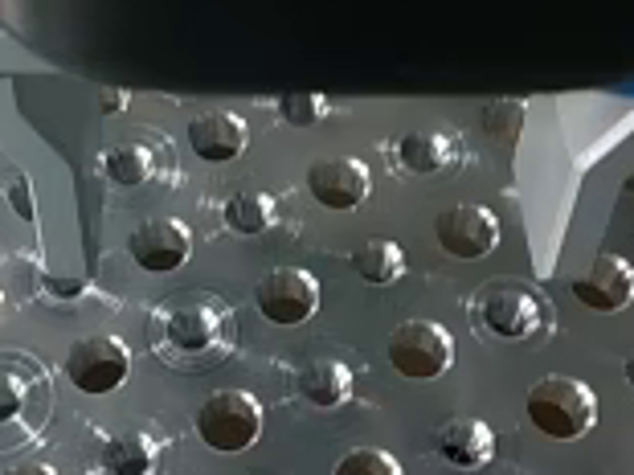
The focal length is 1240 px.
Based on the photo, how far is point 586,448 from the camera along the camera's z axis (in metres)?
0.17

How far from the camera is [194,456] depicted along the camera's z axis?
168mm

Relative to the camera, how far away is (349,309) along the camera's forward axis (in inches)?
7.01

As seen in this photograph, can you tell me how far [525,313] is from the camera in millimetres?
181

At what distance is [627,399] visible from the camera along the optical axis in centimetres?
17.4

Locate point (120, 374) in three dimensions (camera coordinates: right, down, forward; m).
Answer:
(-0.028, 0.020, 0.179)

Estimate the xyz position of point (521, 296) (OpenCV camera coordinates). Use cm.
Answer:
(2.9, 0.8, 18.0)

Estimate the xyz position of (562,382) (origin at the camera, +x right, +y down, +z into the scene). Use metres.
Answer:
(0.034, 0.020, 0.175)

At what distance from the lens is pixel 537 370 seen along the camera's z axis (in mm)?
175

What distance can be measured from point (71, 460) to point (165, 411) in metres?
0.01

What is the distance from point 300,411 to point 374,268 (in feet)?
0.08

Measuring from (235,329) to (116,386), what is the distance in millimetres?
19

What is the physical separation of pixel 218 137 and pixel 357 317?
0.04 meters

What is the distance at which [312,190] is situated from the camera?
188mm

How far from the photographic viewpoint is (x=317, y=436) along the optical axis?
0.17m

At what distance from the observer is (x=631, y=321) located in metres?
0.18

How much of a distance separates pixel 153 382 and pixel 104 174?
3.4cm
